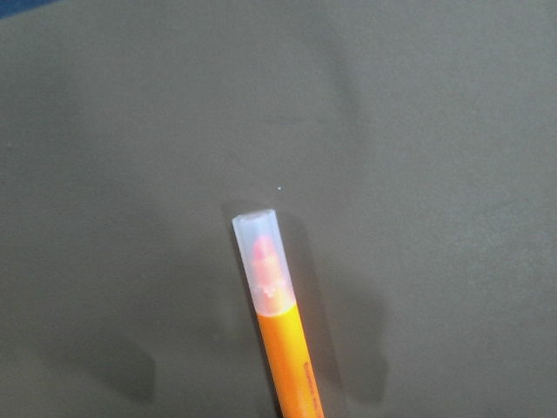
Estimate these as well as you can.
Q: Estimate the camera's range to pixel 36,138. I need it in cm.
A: Approximately 14.5 centimetres.
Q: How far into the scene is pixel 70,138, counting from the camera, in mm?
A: Approximately 145 millimetres.
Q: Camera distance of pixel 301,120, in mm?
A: Approximately 144 millimetres.
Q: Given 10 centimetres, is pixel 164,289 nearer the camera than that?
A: No.
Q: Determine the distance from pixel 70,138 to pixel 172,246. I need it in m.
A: Approximately 0.053 metres.
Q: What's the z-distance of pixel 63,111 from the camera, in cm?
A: Approximately 14.3 centimetres.
